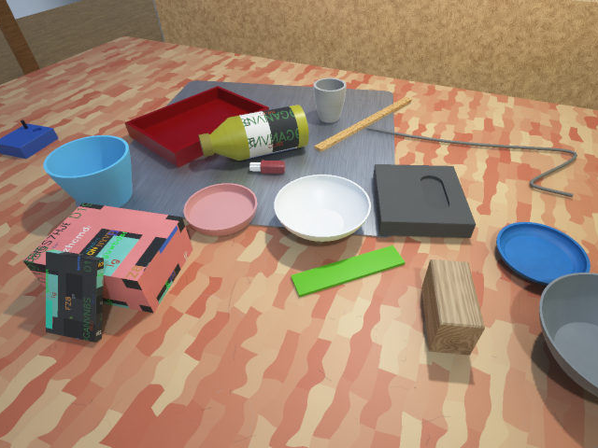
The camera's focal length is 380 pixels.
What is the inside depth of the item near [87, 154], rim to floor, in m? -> 0.06
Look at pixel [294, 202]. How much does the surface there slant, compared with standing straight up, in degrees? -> 46
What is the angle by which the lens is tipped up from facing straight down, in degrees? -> 47
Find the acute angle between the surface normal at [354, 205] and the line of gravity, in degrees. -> 45
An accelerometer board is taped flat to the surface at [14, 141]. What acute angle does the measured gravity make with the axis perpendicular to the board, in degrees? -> 1
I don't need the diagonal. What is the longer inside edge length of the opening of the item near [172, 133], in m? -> 0.17
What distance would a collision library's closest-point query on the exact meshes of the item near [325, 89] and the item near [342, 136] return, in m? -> 0.03
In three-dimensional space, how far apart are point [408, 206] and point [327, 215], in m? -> 0.09
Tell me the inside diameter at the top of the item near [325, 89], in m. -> 0.04
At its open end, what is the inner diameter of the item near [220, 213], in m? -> 0.08
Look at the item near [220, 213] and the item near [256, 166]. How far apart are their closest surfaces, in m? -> 0.04
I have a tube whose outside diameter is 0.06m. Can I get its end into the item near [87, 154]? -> Yep
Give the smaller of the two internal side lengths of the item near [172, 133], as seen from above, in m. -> 0.12
